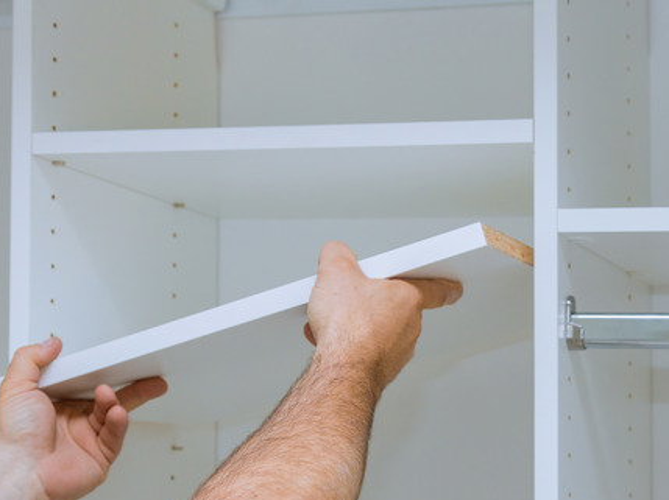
| the spot at pixel (322, 53) farther than the shelf edge at (284, 137) by | 49 cm |
| camera range to the shelf being installed at (275, 323) | 160 cm |
| farther from camera (the spot at pixel (63, 217) vs the spot at pixel (666, 114)) | The spot at pixel (666, 114) |
| range to the spot at pixel (457, 21) | 212 cm |
| Distance (the shelf edge at (284, 137), the shelf being installed at (275, 323)) | 20 cm |
